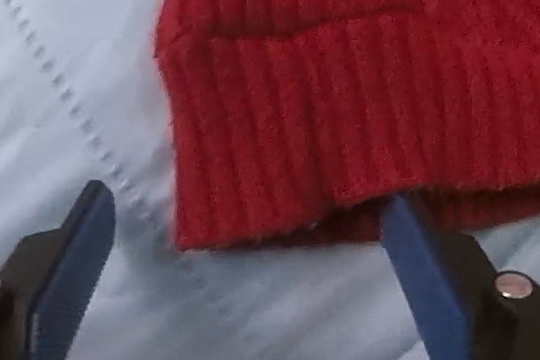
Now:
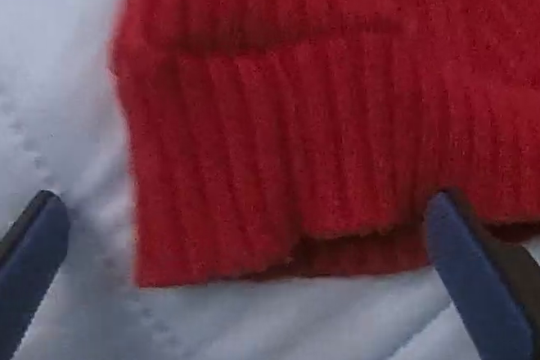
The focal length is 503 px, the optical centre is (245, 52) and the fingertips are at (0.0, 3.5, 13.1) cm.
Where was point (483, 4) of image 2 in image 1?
out of view
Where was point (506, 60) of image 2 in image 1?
[533, 30]
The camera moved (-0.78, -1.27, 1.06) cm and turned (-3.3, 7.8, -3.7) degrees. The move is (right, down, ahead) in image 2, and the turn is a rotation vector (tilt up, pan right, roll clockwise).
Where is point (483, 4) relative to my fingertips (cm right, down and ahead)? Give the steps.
In image 1: out of view, so can't triangulate
Estimated depth ≈ 15.1 cm
Right of the camera ≈ 7.8 cm
Down from the camera ≈ -1.6 cm
From the fingertips = (right, down, depth) - fingertips = (7.8, -1.6, 15.1) - (0.0, 3.5, 13.1) = (7.8, -5.1, 2.0) cm
Between the fingers? no
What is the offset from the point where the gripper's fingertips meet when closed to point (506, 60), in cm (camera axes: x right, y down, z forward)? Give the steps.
In image 1: (533, 30)
Lens distortion: too large to triangulate
Estimated depth ≈ 14.4 cm
Right of the camera ≈ 8.3 cm
Down from the camera ≈ 0.2 cm
From the fingertips = (right, down, depth) - fingertips = (8.3, 0.2, 14.4) - (0.0, 3.5, 13.1) = (8.3, -3.3, 1.3) cm
Between the fingers? no
